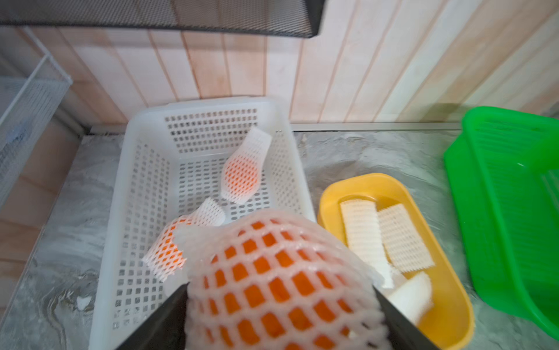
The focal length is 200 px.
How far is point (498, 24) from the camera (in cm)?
32.7
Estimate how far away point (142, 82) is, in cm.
36.7
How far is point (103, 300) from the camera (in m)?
0.22
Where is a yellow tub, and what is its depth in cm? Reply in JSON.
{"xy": [447, 323], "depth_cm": 27.9}
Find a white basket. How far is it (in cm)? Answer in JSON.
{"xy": [181, 139], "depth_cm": 37.1}
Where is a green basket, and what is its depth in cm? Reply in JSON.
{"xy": [501, 159], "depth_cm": 43.7}
